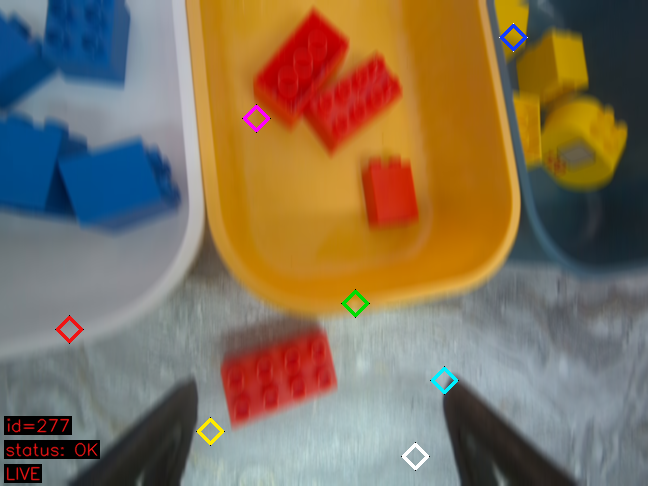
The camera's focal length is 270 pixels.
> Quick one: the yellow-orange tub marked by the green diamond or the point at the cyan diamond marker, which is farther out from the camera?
The point at the cyan diamond marker
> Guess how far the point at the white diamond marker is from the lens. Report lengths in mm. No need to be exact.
Approx. 195 millimetres
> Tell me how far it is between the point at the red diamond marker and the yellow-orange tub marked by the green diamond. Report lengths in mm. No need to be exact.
Approx. 112 millimetres
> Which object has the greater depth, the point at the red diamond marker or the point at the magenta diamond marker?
The point at the magenta diamond marker
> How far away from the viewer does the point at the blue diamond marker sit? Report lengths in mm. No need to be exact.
Approx. 202 millimetres
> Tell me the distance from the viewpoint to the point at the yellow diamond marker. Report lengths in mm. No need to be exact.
Approx. 167 millimetres
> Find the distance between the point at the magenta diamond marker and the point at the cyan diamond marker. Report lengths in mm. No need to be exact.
Approx. 223 millimetres
